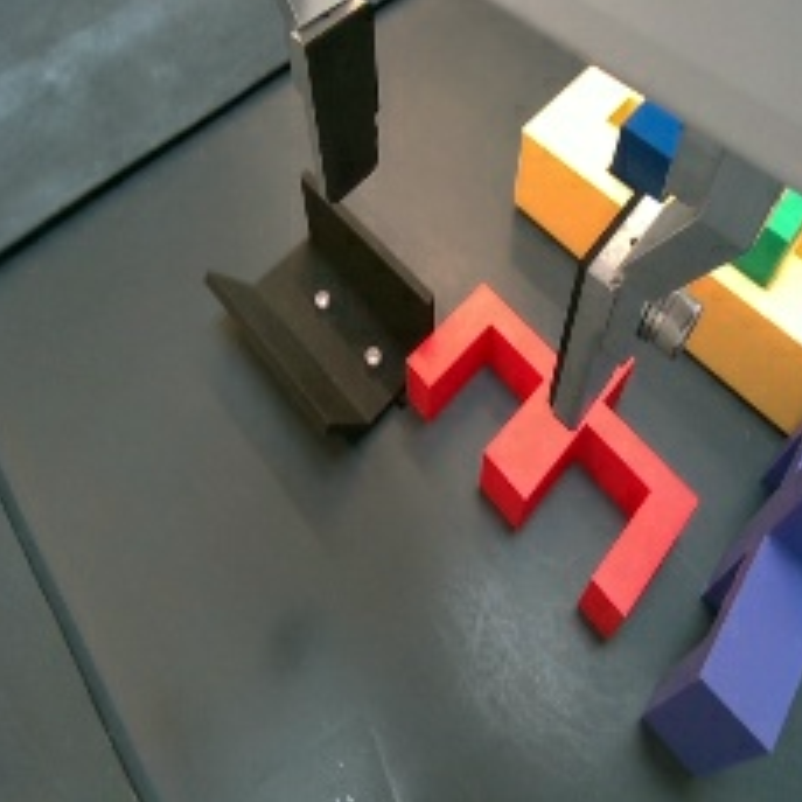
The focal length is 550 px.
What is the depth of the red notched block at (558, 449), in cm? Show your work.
Physical size: about 9.7 cm
Edge pixels: (492, 504), (619, 399)
Size in the image = sqrt((619 - 492)^2 + (504 - 399)^2) = 165 px
Distance = focal length * physical size / size in the image = 550 * 9.7 / 165 = 32.3 cm
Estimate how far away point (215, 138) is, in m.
0.46
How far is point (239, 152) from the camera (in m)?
0.45
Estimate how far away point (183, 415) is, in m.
0.34
